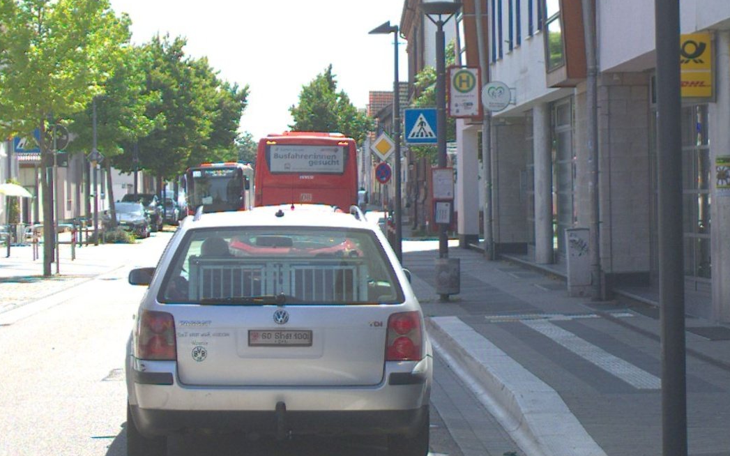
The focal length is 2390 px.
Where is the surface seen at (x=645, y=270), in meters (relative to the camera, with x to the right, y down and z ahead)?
(3.93, 0.60, 33.45)

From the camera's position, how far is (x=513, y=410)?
17.6m

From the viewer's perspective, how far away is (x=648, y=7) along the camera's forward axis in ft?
100

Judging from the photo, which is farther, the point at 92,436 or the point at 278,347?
the point at 92,436

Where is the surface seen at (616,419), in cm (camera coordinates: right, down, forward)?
(165, 124, 1567)

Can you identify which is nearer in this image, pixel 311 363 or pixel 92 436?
pixel 311 363

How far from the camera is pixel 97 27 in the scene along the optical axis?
165ft

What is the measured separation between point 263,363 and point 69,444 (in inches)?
112

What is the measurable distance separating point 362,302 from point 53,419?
4.32 meters

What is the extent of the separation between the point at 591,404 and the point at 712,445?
87.7 inches

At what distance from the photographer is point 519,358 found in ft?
67.8

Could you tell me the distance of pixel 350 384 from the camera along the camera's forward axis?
12.6 meters

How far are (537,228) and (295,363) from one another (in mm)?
41113

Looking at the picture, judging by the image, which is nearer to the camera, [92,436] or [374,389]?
[374,389]

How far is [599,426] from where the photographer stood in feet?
50.4

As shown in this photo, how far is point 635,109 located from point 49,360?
12.6 metres

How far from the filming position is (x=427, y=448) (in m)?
13.2

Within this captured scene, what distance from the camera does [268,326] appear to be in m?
12.6

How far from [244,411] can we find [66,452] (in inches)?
92.9

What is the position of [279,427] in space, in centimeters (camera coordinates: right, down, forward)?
(-45, 104, 1255)

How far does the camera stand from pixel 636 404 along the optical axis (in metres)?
16.3
